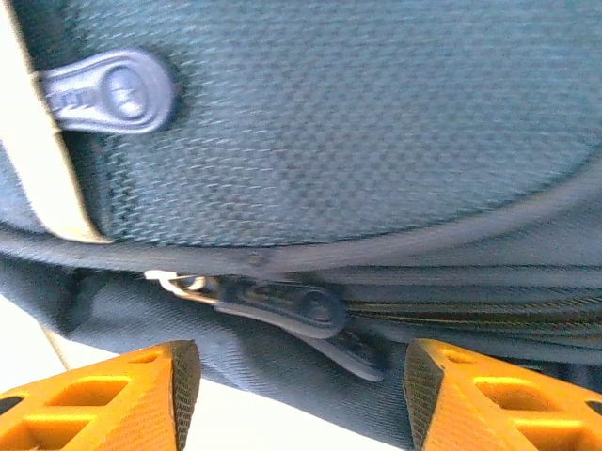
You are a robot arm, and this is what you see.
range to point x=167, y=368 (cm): 7.6
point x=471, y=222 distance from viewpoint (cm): 6.8
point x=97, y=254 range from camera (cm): 8.2
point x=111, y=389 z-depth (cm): 7.2
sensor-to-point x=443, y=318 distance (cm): 9.1
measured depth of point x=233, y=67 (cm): 6.3
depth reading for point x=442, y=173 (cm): 6.5
